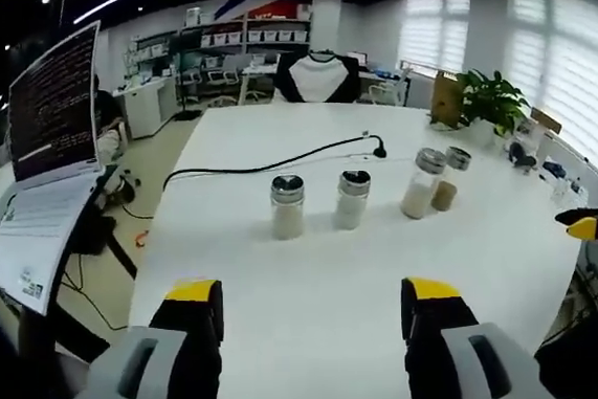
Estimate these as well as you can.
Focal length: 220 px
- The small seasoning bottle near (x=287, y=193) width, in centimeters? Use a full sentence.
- Measured across, the small seasoning bottle near (x=287, y=193) comes to 4.0 cm.
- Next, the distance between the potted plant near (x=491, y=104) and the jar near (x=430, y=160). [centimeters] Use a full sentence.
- The actual distance between the potted plant near (x=491, y=104) and the jar near (x=430, y=160) is close to 75.7 cm.
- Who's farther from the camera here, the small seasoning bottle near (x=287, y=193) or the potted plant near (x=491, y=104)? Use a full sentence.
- Between the small seasoning bottle near (x=287, y=193) and the potted plant near (x=491, y=104), the more distant from the lens is the potted plant.
